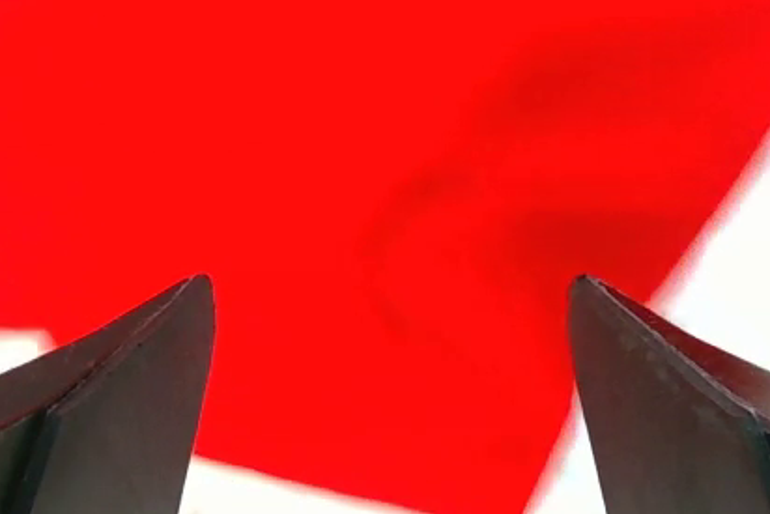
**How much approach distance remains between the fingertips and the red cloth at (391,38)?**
about 9.4 cm

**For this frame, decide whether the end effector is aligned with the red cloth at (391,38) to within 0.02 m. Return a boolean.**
true

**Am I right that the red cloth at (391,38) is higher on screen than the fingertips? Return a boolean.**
true

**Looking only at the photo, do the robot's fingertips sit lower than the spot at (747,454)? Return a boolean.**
false

